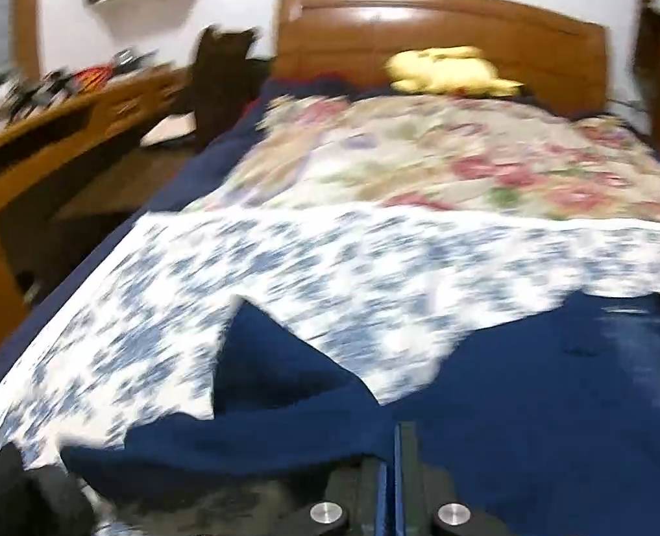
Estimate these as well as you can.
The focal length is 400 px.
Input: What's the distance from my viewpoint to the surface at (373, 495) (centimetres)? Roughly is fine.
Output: 8 cm
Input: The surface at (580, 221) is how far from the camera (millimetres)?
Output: 542 mm
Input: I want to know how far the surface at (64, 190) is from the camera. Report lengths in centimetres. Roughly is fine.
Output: 100 cm
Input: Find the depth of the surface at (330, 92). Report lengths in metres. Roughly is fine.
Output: 1.31 m
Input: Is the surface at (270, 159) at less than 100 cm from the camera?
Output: yes
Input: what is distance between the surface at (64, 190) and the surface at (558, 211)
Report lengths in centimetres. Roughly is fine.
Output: 126 cm
